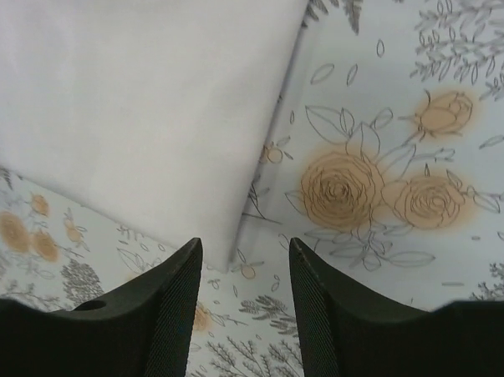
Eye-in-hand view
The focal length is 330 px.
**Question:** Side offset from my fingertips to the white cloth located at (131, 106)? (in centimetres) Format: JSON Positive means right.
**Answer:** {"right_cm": -7.0}

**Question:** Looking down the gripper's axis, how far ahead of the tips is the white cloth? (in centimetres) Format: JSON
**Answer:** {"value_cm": 9.2}

